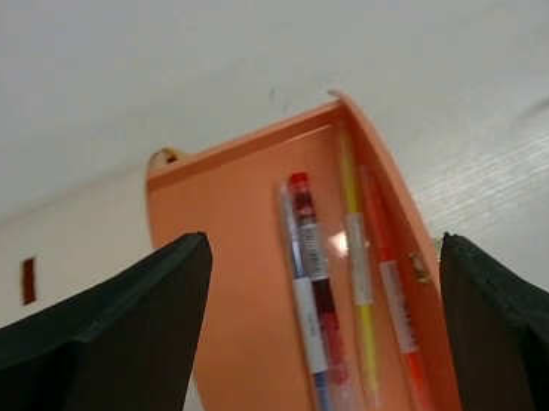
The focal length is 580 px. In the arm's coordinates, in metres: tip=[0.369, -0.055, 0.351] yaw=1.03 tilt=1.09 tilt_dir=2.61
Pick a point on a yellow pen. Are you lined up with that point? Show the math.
Yellow pen: at (361, 279)
Where the gripper would land if lowered straight down: (337, 276)
Gap right in the picture ≈ 0.013 m
Gap up in the picture ≈ -0.002 m
Picture right, in the arm's axes = (cos(yaw), sin(yaw)) = (cos(1.03), sin(1.03)) = (0.515, 0.857)
Picture up, in the arm's axes = (-sin(yaw), cos(yaw)) = (-0.857, 0.515)
Move = gap right × picture right + gap up × picture up = 0.013 × (0.515, 0.857) + (-0.002) × (-0.857, 0.515) = (0.008, 0.010) m
Goal = tip + move = (0.369, -0.055) + (0.008, 0.010) = (0.377, -0.045) m
Distance to move = √(0.008² + 0.010²) = 0.013 m
Lined up (within 0.02 m)? 0.013 < 0.02, so yes
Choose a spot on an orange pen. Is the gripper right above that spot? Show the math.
Orange pen: at (377, 220)
Where the gripper would land if lowered straight down: (337, 276)
Gap right in the picture ≈ 0.022 m
Gap up in the picture ≈ 0.030 m
Picture right, in the arm's axes = (cos(yaw), sin(yaw)) = (cos(1.03), sin(1.03)) = (0.515, 0.857)
Picture up, in the arm's axes = (-sin(yaw), cos(yaw)) = (-0.857, 0.515)
Move = gap right × picture right + gap up × picture up = 0.022 × (0.515, 0.857) + 0.030 × (-0.857, 0.515) = (-0.014, 0.034) m
Goal = tip + move = (0.369, -0.055) + (-0.014, 0.034) = (0.355, -0.021) m
Distance to move = √((-0.014)² + 0.034²) = 0.037 m
Lined up (within 0.02 m)? 0.037 ≥ 0.02, so no
